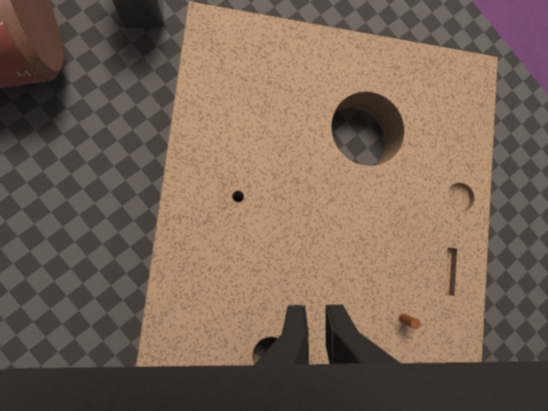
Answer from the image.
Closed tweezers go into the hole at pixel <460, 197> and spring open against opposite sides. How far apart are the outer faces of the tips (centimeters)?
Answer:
~1.7 centimetres
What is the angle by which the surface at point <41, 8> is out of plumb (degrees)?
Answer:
~0°
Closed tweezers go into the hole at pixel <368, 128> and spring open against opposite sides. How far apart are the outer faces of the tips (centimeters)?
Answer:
~4.2 centimetres
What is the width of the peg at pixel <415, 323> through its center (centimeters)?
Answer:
~0.5 centimetres
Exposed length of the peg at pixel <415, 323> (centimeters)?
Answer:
~1.3 centimetres
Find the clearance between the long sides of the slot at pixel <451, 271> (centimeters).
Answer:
~0.6 centimetres
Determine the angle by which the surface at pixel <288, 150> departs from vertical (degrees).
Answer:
~90°
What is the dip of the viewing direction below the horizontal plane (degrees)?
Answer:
~81°
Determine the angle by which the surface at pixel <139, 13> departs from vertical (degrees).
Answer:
~0°
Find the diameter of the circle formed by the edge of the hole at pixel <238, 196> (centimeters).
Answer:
~0.6 centimetres
